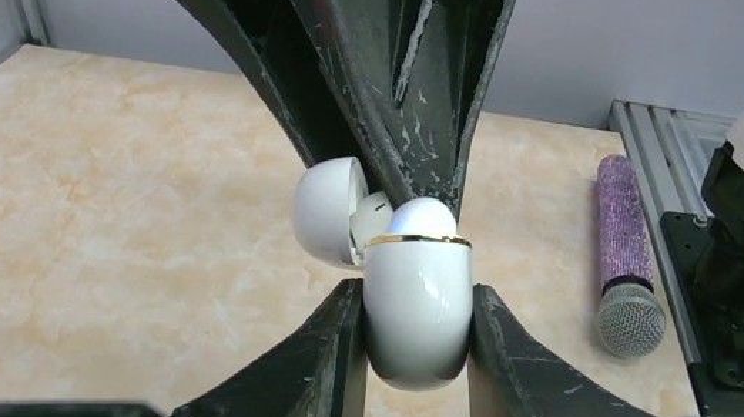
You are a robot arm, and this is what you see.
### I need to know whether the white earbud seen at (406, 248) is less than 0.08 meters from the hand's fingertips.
Yes.

